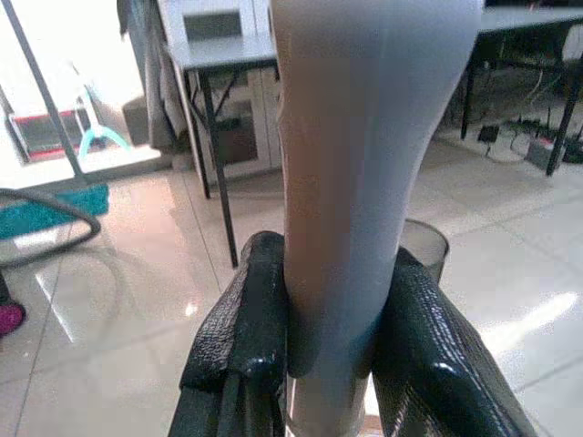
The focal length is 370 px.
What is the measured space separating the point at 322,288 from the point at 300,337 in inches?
0.59

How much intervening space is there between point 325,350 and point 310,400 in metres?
0.019

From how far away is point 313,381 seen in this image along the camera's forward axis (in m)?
0.076

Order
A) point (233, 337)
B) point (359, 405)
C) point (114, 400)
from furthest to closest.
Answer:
point (114, 400)
point (359, 405)
point (233, 337)

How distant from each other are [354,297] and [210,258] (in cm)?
119.1

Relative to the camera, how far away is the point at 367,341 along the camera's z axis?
0.228 ft

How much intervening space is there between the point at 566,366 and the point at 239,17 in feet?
4.687

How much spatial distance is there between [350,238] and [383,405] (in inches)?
1.43

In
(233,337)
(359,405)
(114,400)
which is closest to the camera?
(233,337)

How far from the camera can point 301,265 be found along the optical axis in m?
0.062

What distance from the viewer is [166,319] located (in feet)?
3.283

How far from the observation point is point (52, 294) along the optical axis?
1123mm

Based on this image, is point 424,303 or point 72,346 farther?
point 72,346

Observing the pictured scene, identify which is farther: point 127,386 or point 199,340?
point 127,386

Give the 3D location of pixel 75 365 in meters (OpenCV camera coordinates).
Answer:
(-0.537, 0.358, 0.903)

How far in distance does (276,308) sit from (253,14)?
151.2cm

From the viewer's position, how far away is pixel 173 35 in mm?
1305

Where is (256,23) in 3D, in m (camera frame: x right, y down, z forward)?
(-0.144, -0.728, 1.375)

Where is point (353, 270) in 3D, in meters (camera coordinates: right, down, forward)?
(0.009, 0.008, 0.059)

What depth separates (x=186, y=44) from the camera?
1.279m

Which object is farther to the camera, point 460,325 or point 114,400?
point 114,400

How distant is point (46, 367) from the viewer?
0.905m

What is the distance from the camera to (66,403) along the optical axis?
2.710 feet
